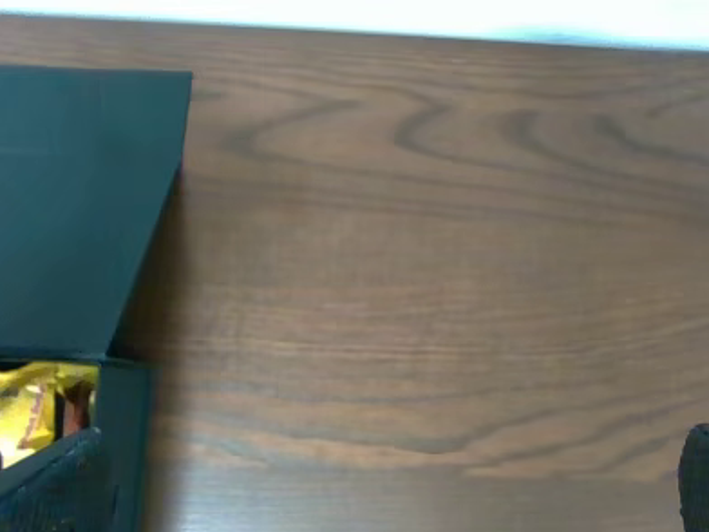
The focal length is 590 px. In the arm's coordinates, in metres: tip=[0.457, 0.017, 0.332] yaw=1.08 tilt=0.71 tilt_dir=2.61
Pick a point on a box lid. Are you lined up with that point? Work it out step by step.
Box lid: pixel (53, 189)
Spot straight below the gripper: (376, 436)
Offset right in the picture ≈ -0.244 m
Offset up in the picture ≈ 0.176 m
Picture right, in the arm's axes = (cos(yaw), sin(yaw)) = (cos(1.08), sin(1.08)) = (0.471, 0.882)
Picture up, in the arm's axes = (-sin(yaw), cos(yaw)) = (-0.882, 0.471)
Move = offset right × picture right + offset up × picture up = -0.244 × (0.471, 0.882) + 0.176 × (-0.882, 0.471) = (-0.270, -0.132) m
Target = tip + move = (0.457, 0.017) + (-0.270, -0.132) = (0.187, -0.115) m
Length of the move = √((-0.270)² + (-0.132)²) = 0.301 m
Lined up (within 0.02 m)? 0.301 ≥ 0.02, so no
